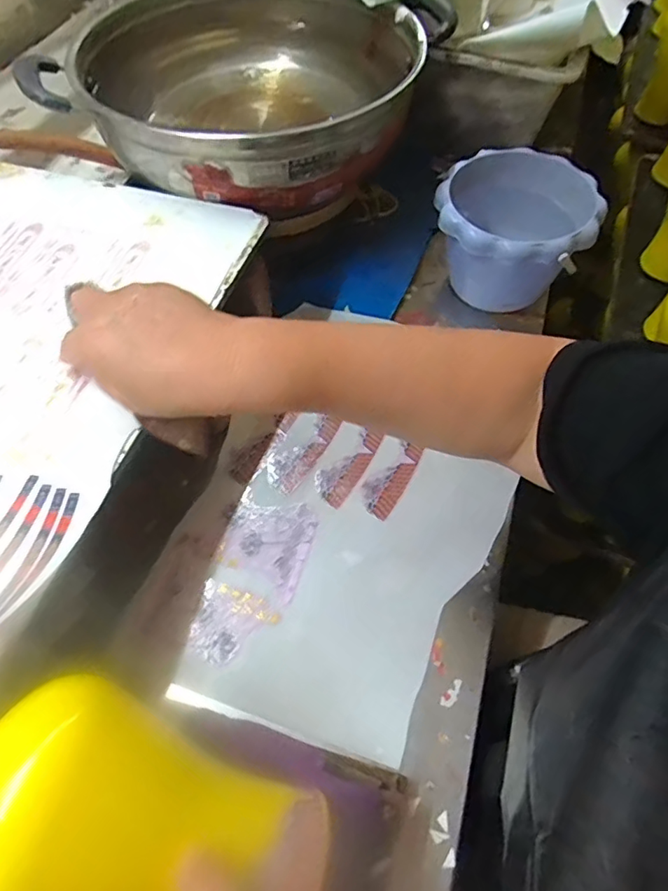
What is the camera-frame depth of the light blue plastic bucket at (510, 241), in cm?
59.8
